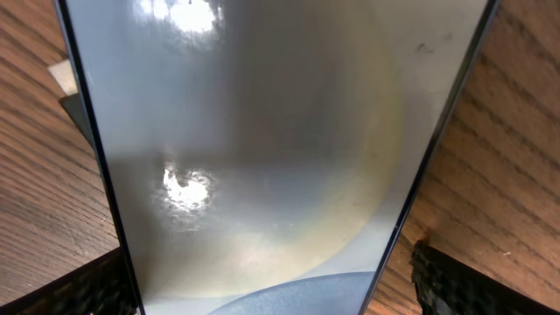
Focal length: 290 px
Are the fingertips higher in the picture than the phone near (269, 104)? No.
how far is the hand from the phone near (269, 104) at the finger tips 6 centimeters.
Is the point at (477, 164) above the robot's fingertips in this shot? Yes.
